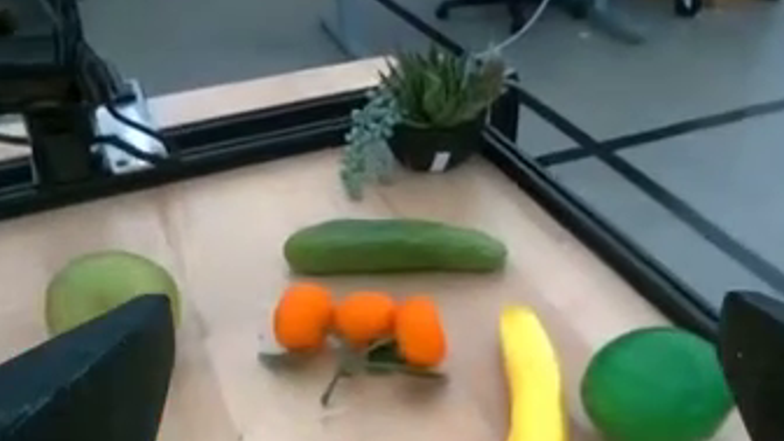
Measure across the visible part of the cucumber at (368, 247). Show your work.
True span ≈ 16.0 cm
Edges: (285, 247), (502, 247)
Span in the image = 502 − 285 = 217 px
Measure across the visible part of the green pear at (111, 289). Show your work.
True span ≈ 7.5 cm
Edges: (48, 296), (173, 284)
Span in the image = √((173 − 48)² + (296 − 284)²) = 126 px
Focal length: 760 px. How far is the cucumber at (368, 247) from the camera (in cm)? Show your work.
Depth = focal length × true span / span in the image = 760 × 16.0 / 217 = 56.0 cm
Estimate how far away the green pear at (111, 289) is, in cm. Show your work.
Depth = focal length × true span / span in the image = 760 × 7.5 / 126 = 45.2 cm
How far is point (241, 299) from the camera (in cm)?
54.1
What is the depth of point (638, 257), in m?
0.56
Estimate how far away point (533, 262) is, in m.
0.57
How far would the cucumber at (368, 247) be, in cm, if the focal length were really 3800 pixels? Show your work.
Depth = focal length × true span / span in the image = 3800 × 16.0 / 217 = 280.2 cm
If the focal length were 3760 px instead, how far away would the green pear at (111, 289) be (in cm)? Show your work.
Depth = focal length × true span / span in the image = 3760 × 7.5 / 126 = 223.8 cm
